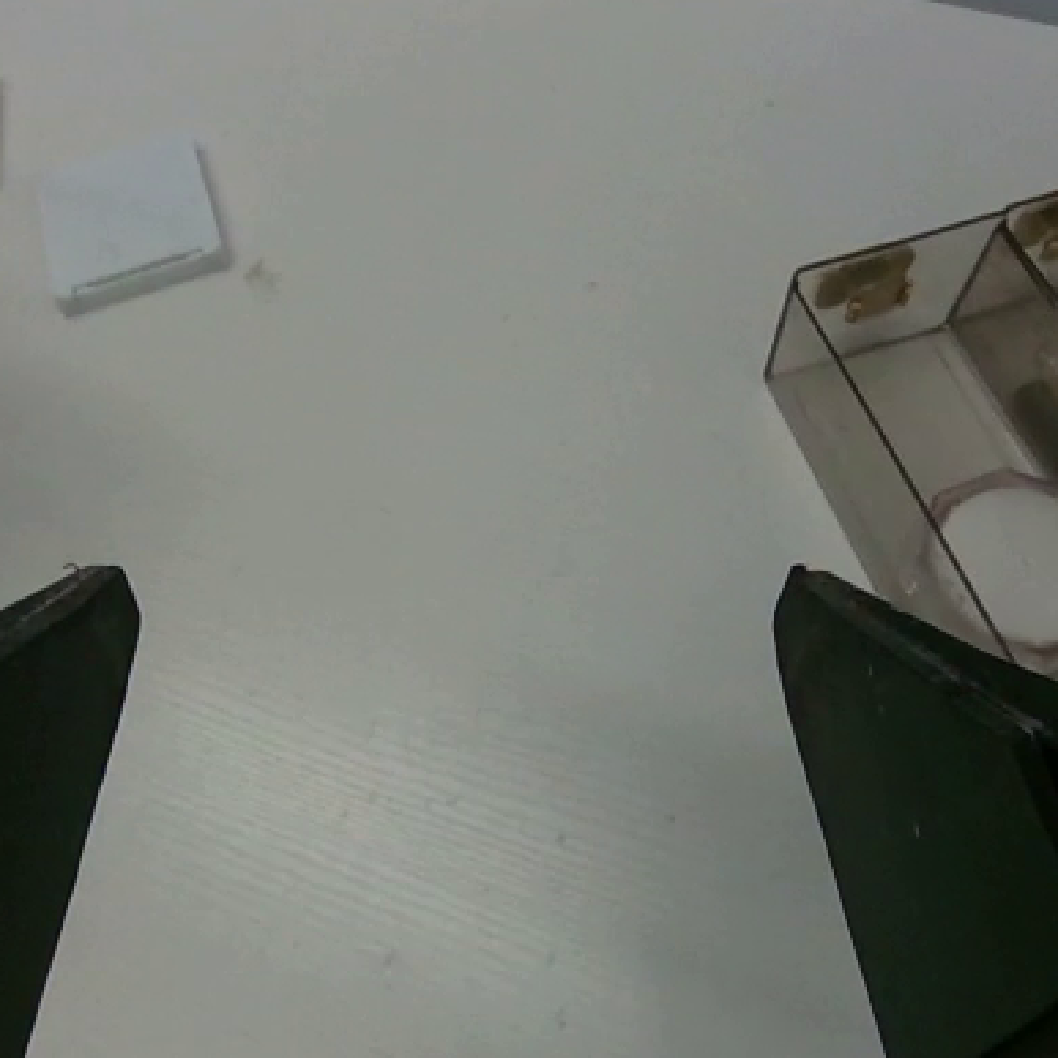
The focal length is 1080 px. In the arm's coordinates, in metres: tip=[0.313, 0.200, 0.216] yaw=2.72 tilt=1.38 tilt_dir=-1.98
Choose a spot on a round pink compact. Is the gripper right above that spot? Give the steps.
Round pink compact: pixel (1032, 564)
Where the gripper would land: (509, 853)
Offset right in the image ≈ 0.170 m
Offset up in the image ≈ 0.081 m
Image right, in the arm's axes = (cos(yaw), sin(yaw)) = (cos(2.72), sin(2.72)) = (-0.912, 0.409)
Image up, in the arm's axes = (-sin(yaw), cos(yaw)) = (-0.409, -0.912)
Move = offset right × image right + offset up × image up = 0.170 × (-0.912, 0.409) + 0.081 × (-0.409, -0.912) = (-0.188, -0.004) m
Goal = tip + move = (0.313, 0.200) + (-0.188, -0.004) = (0.125, 0.196) m
Length of the move = √((-0.188)² + (-0.004)²) = 0.188 m
Lined up (within 0.02 m)? 0.188 ≥ 0.02, so no
